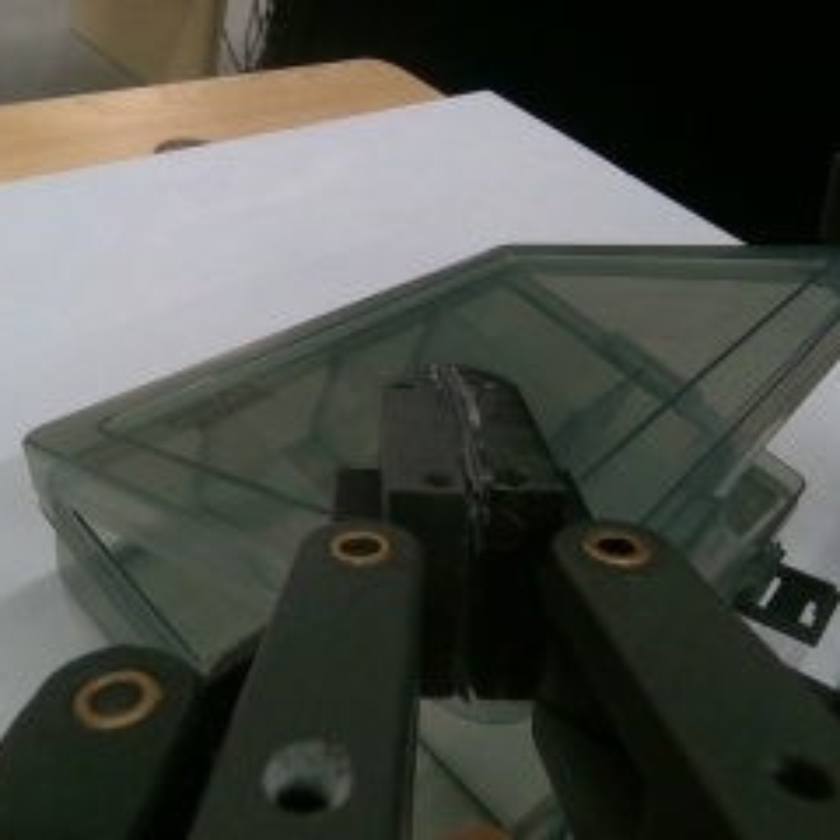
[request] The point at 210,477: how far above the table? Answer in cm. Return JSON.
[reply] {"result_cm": 6.1}
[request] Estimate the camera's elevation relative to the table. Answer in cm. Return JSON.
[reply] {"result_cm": 18.7}
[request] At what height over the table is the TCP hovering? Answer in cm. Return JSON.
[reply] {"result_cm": 11.3}
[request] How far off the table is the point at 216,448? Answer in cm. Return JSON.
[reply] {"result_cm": 5.7}
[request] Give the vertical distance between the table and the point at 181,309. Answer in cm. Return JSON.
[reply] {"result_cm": 0.0}
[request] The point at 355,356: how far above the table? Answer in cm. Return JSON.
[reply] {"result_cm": 5.4}
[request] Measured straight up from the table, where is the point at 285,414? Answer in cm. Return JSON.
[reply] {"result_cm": 5.6}
